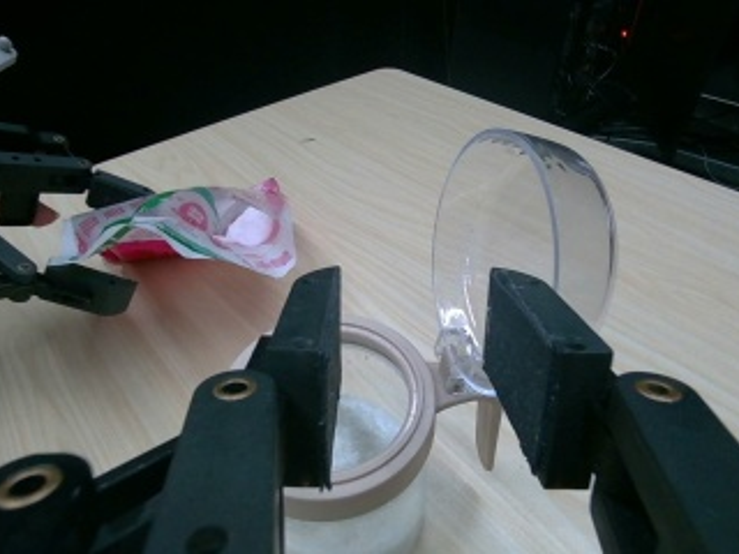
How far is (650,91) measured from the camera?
1649 mm

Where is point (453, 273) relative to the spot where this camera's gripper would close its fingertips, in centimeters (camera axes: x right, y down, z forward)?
(2.2, -0.8, 7.5)

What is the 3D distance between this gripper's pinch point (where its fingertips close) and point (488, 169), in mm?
76

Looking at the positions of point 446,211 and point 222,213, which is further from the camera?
point 222,213

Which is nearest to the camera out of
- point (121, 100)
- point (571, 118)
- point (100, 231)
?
point (100, 231)

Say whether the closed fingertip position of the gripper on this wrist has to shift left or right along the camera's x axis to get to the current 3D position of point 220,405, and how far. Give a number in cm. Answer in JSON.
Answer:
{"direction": "left", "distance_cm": 2.9}

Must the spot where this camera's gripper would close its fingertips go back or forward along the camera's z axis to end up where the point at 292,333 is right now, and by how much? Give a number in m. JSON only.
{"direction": "back", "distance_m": 0.035}

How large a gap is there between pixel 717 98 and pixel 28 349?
2.204 m

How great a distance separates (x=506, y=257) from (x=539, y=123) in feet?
1.402

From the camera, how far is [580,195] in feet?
0.399

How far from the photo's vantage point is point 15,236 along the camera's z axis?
0.419 metres

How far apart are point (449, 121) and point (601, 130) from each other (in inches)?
58.64

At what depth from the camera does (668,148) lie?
151.9 cm

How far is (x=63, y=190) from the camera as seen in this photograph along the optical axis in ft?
0.946

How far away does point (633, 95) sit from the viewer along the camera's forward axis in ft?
5.793

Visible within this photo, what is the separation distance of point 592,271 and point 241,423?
0.298ft

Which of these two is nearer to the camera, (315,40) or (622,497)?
(622,497)

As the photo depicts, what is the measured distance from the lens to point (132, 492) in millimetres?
64

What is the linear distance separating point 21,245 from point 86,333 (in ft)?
0.452

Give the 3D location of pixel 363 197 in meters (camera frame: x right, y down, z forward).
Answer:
(-0.005, -0.071, 0.447)

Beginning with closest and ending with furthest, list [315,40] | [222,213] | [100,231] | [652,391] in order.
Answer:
[652,391], [100,231], [222,213], [315,40]

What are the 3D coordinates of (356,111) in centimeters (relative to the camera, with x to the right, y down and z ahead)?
(-1.5, -19.3, 58.5)

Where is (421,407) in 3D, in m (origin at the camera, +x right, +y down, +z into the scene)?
(0.018, 0.046, 0.177)

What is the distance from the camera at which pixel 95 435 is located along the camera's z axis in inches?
10.87

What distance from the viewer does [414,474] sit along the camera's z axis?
170 millimetres

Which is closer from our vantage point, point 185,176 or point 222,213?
point 222,213

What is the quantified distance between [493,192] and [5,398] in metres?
0.304
